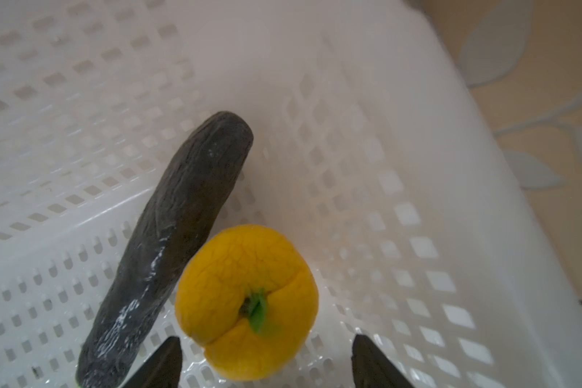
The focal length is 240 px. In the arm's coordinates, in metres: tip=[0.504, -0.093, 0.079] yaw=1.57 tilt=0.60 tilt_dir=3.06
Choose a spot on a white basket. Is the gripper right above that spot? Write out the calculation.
White basket: pixel (61, 95)
Spot straight below the gripper: (264, 347)
Offset right in the picture ≈ -0.072 m
Offset up in the picture ≈ 0.087 m
Picture right, in the arm's axes = (cos(yaw), sin(yaw)) = (cos(1.57), sin(1.57)) = (0.001, 1.000)
Picture up, in the arm's axes = (-sin(yaw), cos(yaw)) = (-1.000, 0.001)
Move = offset right × picture right + offset up × picture up = -0.072 × (0.001, 1.000) + 0.087 × (-1.000, 0.001) = (-0.087, -0.072) m
Target = tip + move = (0.504, -0.093) + (-0.087, -0.072) = (0.417, -0.165) m
Distance to move = √((-0.087)² + (-0.072)²) = 0.113 m
Lined up (within 0.02 m)? 0.113 ≥ 0.02, so no
